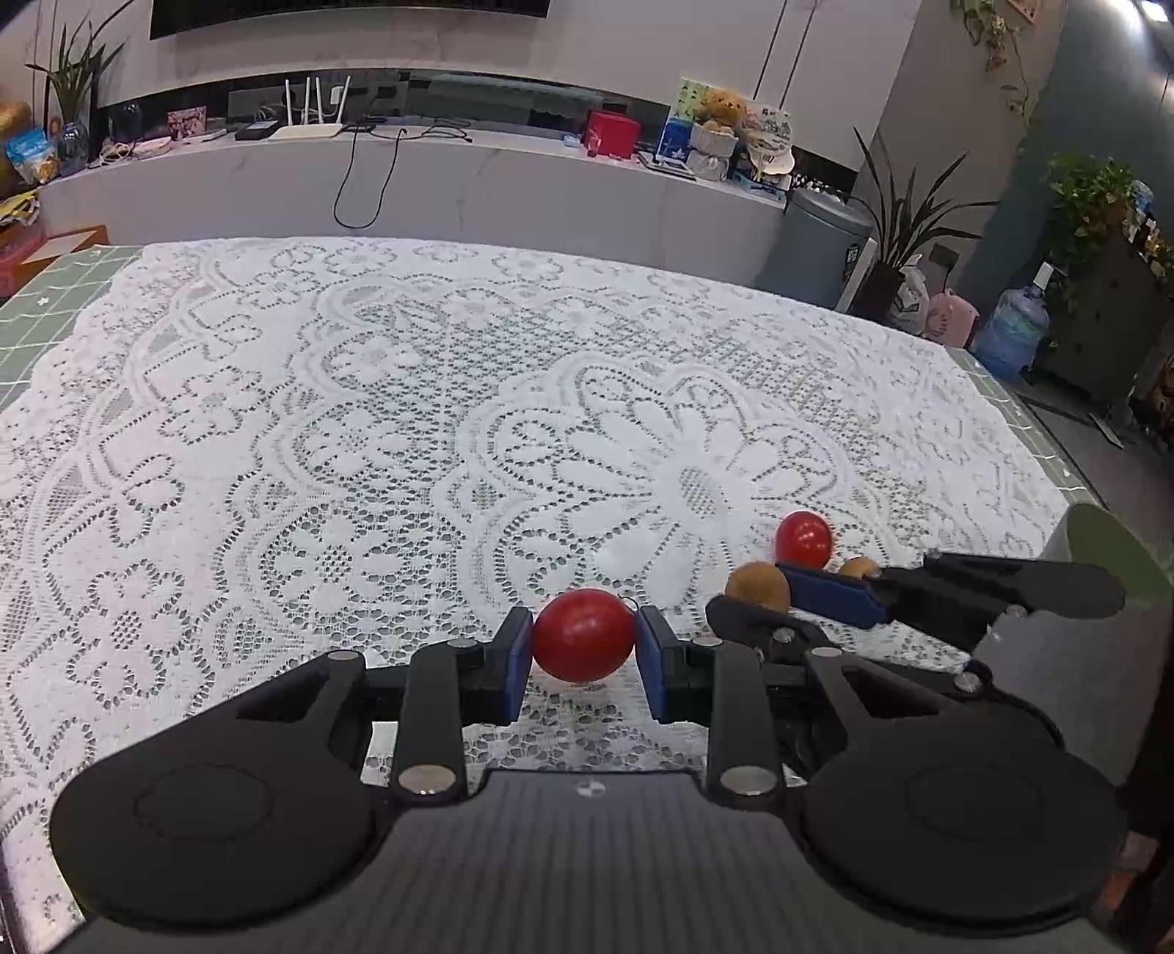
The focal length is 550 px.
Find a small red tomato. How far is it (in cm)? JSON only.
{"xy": [585, 634], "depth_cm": 14.2}
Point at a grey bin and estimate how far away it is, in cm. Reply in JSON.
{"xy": [808, 266], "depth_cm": 135.1}
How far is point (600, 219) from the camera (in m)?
1.39
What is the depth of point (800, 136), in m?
1.47
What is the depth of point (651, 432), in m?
0.30
